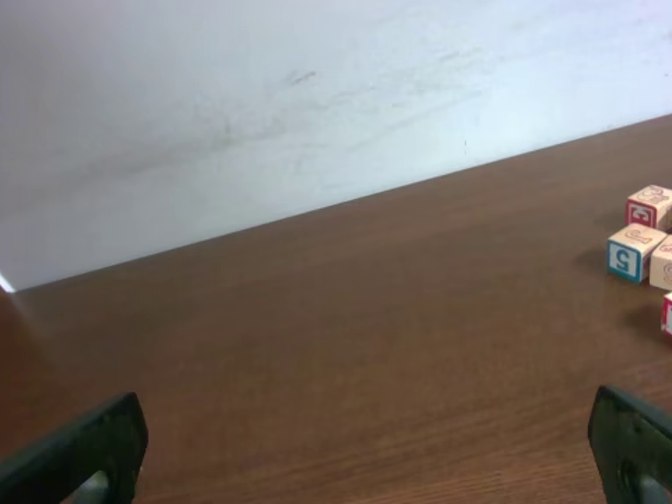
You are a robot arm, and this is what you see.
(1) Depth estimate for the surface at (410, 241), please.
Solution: About 489 millimeters from the camera.
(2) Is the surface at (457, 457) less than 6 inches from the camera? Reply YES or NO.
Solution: NO.
